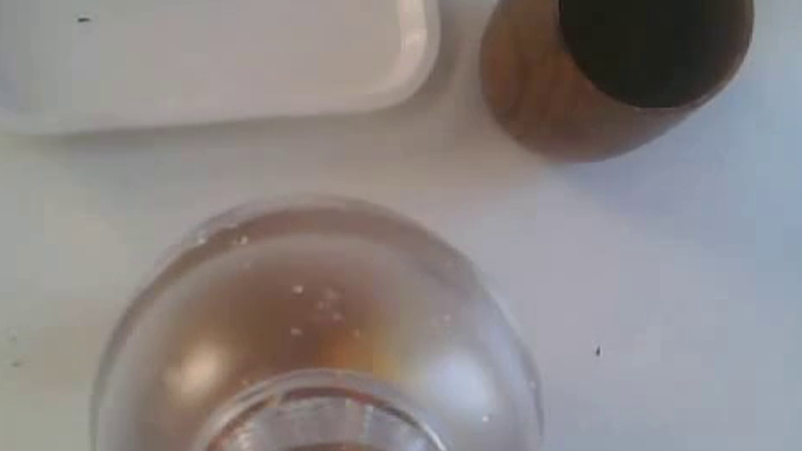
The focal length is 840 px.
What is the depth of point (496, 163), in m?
0.329
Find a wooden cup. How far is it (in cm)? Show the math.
Pixel: (597, 57)
Edge pixels: (481, 65), (737, 65)
Apparent size = 737 - 481 = 256 px
Physical size ≈ 8.3 cm
Distance from the camera = focal length · physical size / apparent size = 840 · 8.3 / 256 = 27.2 cm
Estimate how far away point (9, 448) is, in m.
0.310
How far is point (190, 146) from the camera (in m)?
0.315
